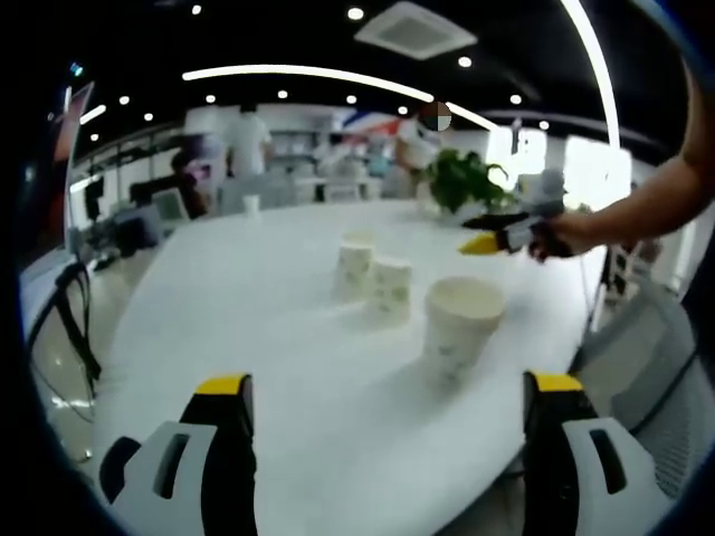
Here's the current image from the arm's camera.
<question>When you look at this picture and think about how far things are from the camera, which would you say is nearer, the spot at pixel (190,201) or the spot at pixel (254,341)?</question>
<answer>the spot at pixel (254,341)</answer>
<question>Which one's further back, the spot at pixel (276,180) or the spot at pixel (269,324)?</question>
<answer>the spot at pixel (276,180)</answer>
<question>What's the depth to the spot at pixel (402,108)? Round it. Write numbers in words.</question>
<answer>five hundred thirty-two centimetres</answer>
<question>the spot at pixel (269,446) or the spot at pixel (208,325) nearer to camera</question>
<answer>the spot at pixel (269,446)</answer>
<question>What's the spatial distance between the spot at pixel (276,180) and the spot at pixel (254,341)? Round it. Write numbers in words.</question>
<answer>one hundred twenty-seven centimetres</answer>
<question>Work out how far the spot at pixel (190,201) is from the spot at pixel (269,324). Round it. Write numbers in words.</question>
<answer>two hundred seven centimetres</answer>
